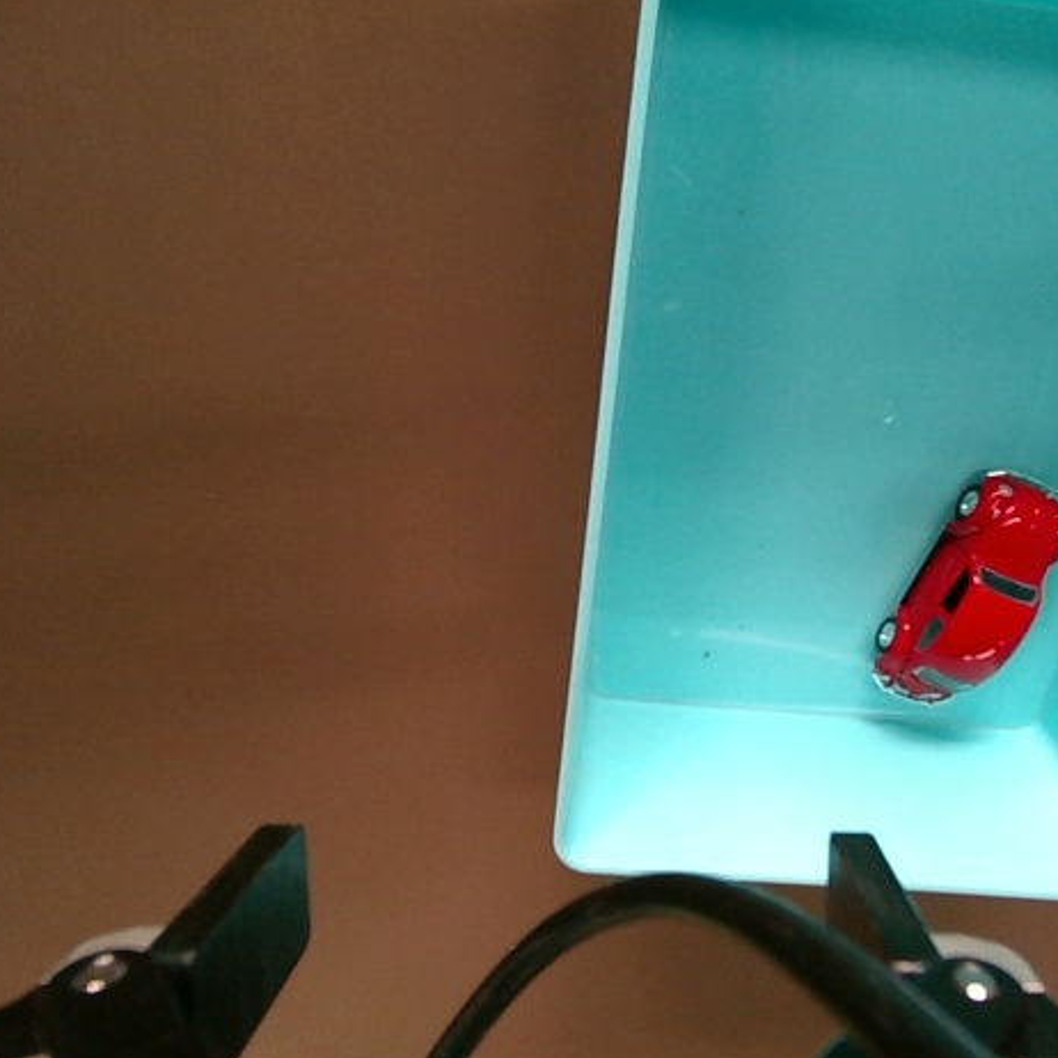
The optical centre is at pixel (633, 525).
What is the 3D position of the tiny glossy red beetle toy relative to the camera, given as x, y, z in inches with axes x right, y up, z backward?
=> (5.5, -1.0, -14.1)
